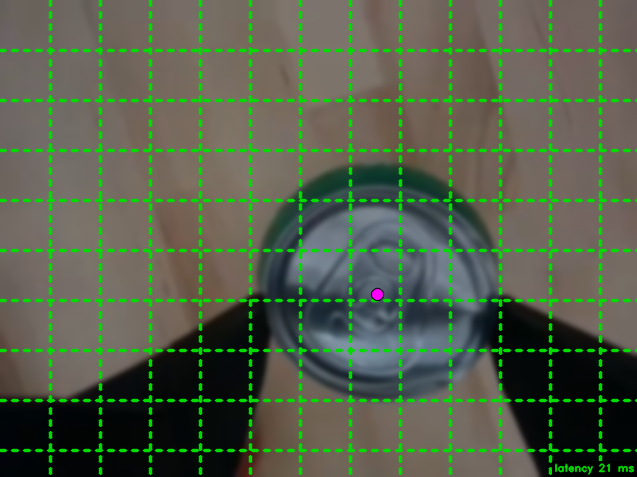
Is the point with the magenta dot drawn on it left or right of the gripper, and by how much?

Left 0.002 m

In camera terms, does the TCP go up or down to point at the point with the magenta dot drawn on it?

Up

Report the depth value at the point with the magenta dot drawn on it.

0.099 m

